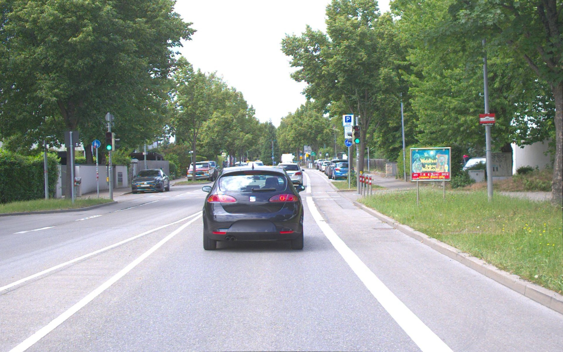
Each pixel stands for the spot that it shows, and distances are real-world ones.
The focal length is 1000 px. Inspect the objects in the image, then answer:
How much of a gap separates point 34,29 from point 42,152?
6.54m

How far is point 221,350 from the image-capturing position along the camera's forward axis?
8.07 metres

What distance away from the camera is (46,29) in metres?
35.5

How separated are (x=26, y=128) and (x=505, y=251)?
2726 centimetres

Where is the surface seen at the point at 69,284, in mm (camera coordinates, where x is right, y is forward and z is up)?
(-2548, 12178, -1352)

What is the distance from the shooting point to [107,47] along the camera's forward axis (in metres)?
37.4

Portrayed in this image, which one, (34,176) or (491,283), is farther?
(34,176)

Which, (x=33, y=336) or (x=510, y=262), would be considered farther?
(x=510, y=262)

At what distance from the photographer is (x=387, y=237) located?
20042 mm

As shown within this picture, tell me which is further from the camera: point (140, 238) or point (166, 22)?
point (166, 22)

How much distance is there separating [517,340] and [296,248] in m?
8.13

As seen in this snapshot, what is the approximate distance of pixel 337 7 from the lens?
54.9 meters

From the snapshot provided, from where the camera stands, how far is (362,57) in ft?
170

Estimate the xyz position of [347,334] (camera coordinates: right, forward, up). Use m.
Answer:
(0.59, 8.84, -1.41)

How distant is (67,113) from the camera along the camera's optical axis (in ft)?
141

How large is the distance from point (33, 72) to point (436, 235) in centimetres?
2196

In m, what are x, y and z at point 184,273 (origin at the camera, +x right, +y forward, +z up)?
(-1.27, 13.37, -1.34)

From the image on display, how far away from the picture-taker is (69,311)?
32.8 ft

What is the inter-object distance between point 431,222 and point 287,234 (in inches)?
287

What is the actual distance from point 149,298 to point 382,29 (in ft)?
153

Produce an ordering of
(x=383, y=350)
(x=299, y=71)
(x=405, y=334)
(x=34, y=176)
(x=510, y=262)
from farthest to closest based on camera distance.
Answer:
(x=299, y=71) → (x=34, y=176) → (x=510, y=262) → (x=405, y=334) → (x=383, y=350)

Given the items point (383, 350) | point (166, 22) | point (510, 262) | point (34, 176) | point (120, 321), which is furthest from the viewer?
point (34, 176)

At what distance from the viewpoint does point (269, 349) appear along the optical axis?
317 inches
